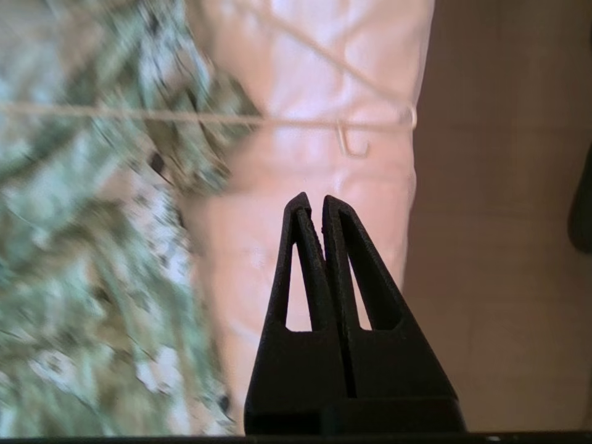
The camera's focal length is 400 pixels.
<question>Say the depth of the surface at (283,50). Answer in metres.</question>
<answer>approximately 0.340 metres</answer>
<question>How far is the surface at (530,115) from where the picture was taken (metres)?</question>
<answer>approximately 0.973 metres</answer>
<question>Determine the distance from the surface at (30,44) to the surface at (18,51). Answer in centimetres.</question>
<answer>approximately 1.3 centimetres</answer>
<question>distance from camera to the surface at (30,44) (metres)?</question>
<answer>approximately 0.329 metres</answer>
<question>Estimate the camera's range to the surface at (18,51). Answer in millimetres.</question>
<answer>approximately 331 millimetres</answer>
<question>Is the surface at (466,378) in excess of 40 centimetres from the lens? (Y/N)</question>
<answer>Y</answer>
